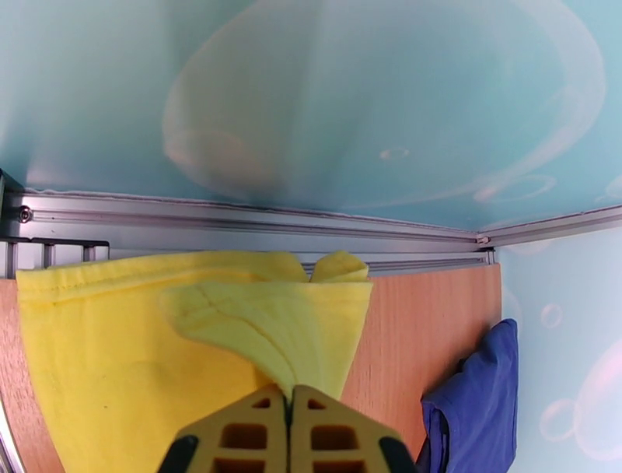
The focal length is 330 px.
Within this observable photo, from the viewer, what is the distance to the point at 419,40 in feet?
0.305

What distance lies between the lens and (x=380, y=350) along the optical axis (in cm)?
29.8

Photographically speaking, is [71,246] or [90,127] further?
[71,246]

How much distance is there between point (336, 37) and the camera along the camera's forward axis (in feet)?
0.310

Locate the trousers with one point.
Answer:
(256,324)

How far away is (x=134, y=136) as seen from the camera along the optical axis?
0.482ft

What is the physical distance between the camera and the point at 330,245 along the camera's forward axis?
33.1cm

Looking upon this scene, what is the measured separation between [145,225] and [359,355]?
215mm

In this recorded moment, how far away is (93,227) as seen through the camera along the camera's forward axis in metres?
0.213

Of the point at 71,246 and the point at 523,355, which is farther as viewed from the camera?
the point at 523,355

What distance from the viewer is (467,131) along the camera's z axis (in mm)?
163

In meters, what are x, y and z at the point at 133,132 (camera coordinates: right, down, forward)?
(-0.080, -0.054, 0.144)

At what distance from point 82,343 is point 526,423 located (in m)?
0.758

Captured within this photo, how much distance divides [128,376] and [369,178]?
220mm

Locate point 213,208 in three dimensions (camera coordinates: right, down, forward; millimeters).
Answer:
(-66, -26, 269)

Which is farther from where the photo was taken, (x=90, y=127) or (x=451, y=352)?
(x=451, y=352)

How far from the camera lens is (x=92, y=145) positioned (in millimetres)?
147

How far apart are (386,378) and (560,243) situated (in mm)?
463
